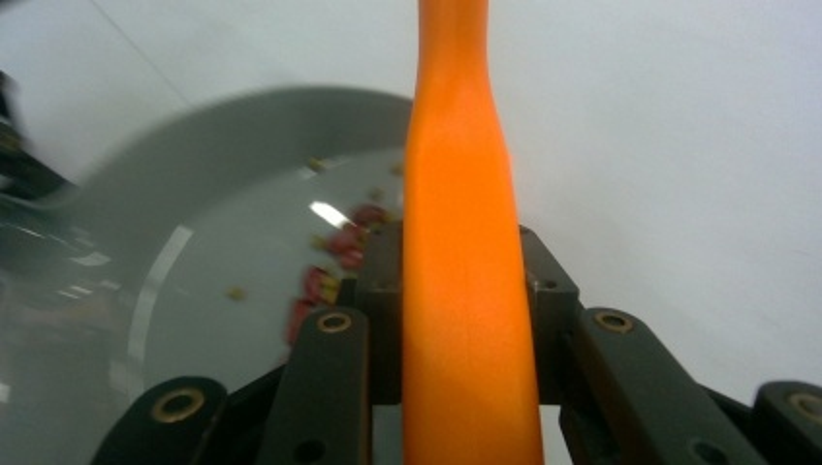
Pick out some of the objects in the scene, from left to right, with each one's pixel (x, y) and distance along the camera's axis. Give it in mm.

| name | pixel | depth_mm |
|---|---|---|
| gray bowl | [187, 252] | 180 |
| red food piece | [301, 309] | 160 |
| red food piece | [313, 281] | 165 |
| red food piece | [349, 260] | 167 |
| red food piece | [351, 237] | 172 |
| red food piece | [369, 214] | 177 |

